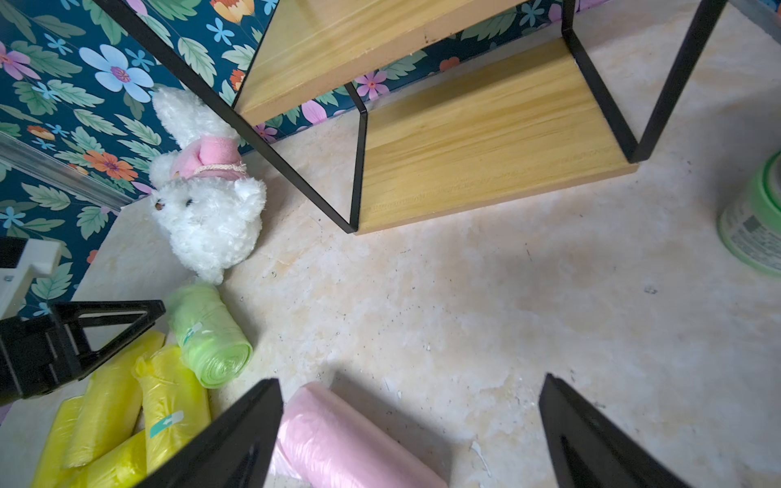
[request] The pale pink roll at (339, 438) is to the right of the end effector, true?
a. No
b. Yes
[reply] a
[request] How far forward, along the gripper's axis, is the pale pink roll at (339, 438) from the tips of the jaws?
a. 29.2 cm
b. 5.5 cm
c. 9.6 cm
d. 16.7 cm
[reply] b
